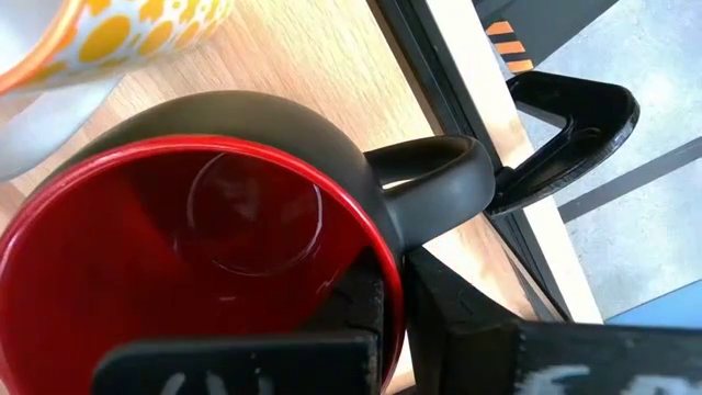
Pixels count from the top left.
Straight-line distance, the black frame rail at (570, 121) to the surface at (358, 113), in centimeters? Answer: roughly 12.1 cm
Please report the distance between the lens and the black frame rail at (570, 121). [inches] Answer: roughly 7.7 in
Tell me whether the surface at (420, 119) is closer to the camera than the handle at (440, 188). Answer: no
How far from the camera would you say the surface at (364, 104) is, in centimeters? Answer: roughly 16.7 cm
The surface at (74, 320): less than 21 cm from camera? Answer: yes
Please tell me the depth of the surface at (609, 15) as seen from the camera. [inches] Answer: roughly 36.3 in
